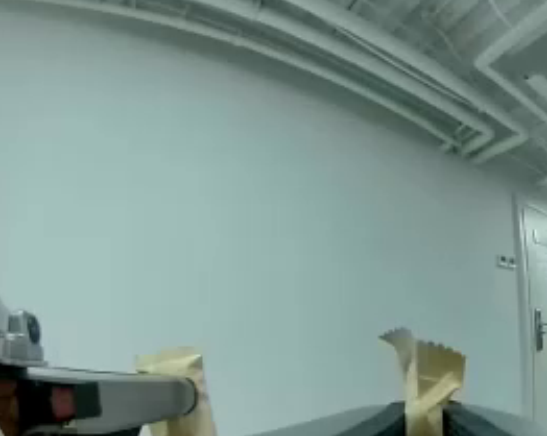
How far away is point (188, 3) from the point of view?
161.1 cm

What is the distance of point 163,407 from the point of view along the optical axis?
0.191m

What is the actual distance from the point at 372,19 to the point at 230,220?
4.241 ft

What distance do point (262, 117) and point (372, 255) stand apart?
35.64 inches

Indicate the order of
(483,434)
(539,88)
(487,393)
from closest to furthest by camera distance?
1. (483,434)
2. (539,88)
3. (487,393)

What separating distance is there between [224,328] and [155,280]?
1.106 feet

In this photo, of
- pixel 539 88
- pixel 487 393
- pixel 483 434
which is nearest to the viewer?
pixel 483 434

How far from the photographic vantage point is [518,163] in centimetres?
203.3

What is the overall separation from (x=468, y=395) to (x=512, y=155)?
188.0 cm

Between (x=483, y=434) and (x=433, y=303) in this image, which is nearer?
(x=483, y=434)

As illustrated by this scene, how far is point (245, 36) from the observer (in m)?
1.599

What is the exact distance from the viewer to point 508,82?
1292 mm

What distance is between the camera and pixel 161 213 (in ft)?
4.761

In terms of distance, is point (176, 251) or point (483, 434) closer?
point (483, 434)

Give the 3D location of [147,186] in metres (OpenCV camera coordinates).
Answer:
(-0.546, -0.134, 1.471)

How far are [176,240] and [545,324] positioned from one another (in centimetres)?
248.5

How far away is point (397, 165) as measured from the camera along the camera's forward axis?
1.778 meters

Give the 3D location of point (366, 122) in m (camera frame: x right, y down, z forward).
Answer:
(0.515, -0.584, 1.826)

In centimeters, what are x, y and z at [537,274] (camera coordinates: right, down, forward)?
(194.2, 42.2, 178.1)

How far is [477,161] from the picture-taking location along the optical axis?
6.187ft

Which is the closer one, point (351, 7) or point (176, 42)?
point (351, 7)

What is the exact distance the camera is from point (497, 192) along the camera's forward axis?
1.925 metres

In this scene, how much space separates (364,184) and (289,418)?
121.7cm
